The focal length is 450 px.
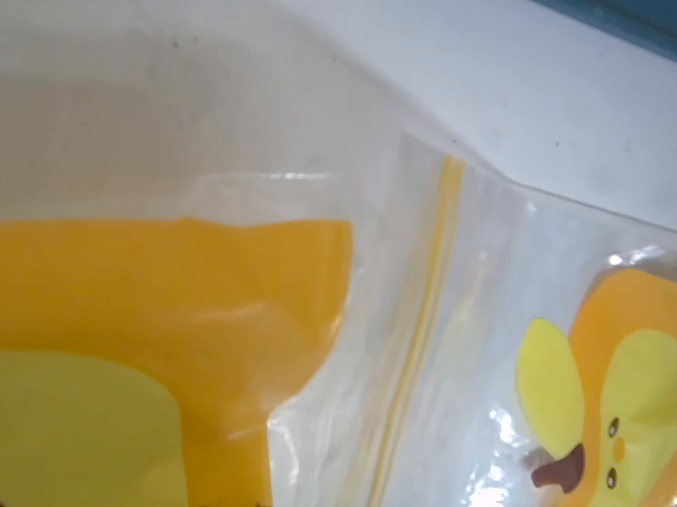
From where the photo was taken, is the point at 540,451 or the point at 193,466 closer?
the point at 193,466

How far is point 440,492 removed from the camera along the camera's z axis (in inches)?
6.04

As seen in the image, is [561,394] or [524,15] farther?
[561,394]

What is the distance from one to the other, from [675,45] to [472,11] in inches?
2.58

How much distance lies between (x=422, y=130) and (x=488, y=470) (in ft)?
0.354

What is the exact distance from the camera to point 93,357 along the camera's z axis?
0.266 ft

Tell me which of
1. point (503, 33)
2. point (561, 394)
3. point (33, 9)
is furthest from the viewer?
point (561, 394)

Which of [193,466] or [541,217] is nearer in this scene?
[193,466]

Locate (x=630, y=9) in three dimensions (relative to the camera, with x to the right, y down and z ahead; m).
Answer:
(0.070, -0.057, 0.136)

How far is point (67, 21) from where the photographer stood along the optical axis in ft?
0.248

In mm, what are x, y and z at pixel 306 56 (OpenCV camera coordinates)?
(-8, -39, 99)

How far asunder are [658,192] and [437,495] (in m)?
0.112

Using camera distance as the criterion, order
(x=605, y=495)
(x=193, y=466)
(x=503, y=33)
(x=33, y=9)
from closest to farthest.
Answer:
(x=33, y=9)
(x=193, y=466)
(x=503, y=33)
(x=605, y=495)

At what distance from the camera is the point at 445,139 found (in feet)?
0.399

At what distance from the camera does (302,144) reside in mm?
103

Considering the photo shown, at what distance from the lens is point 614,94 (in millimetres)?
146

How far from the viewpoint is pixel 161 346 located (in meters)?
0.089

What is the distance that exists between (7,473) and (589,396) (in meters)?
0.178

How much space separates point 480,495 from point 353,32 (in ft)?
0.464

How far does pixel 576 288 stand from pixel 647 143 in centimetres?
4.4

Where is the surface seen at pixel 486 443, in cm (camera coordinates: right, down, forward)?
(4.5, 5.8, 15.7)

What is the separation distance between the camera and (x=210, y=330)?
95mm

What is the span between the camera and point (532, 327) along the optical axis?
15.3cm
